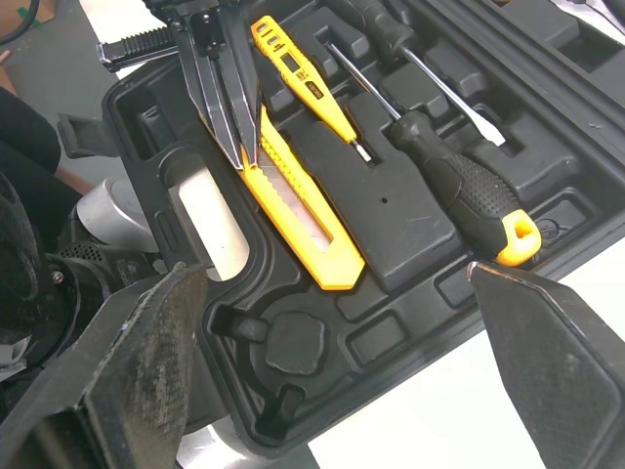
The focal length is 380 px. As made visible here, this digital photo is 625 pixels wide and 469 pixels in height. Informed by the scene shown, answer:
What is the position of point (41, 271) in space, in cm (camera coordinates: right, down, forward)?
(-14.8, 1.9, 20.7)

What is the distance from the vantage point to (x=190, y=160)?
210 millimetres

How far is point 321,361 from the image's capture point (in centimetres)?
15.7

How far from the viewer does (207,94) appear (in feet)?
0.599

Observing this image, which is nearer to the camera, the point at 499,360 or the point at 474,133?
the point at 499,360

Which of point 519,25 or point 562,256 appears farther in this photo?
point 519,25

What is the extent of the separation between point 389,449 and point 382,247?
0.267 feet

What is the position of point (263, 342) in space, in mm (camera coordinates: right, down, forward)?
(-21, 45, 163)

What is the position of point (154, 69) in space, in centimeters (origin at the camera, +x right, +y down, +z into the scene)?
(-9.7, -10.3, 23.6)

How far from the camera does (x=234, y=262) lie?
0.637 feet

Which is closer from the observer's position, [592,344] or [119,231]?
[592,344]

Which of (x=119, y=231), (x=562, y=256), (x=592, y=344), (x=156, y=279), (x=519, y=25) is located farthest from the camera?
(x=119, y=231)

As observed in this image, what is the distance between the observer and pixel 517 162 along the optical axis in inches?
6.43

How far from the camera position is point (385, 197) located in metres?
0.176

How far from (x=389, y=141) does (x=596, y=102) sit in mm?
89

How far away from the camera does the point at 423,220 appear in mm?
168

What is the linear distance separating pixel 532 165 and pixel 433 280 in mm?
65

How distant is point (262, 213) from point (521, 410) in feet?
0.449

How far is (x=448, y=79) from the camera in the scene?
190 millimetres

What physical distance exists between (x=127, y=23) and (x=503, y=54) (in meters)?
0.270

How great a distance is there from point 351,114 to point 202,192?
91 millimetres

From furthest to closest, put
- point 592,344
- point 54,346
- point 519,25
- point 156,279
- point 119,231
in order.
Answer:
1. point 119,231
2. point 54,346
3. point 519,25
4. point 156,279
5. point 592,344

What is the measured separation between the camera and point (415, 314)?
0.521 feet
